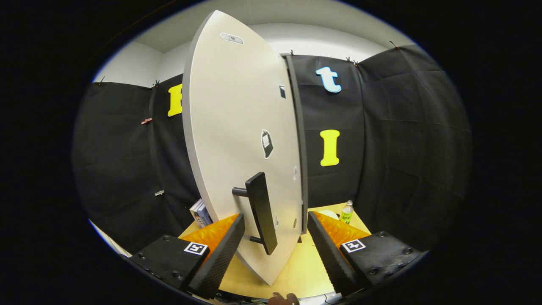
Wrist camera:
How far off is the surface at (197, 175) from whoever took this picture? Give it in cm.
12 cm

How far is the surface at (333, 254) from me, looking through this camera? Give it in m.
0.06 m

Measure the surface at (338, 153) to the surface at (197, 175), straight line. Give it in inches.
42 in

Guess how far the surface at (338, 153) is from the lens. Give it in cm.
102 cm

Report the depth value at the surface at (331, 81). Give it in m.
0.86 m

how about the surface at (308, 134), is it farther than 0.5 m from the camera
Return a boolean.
true

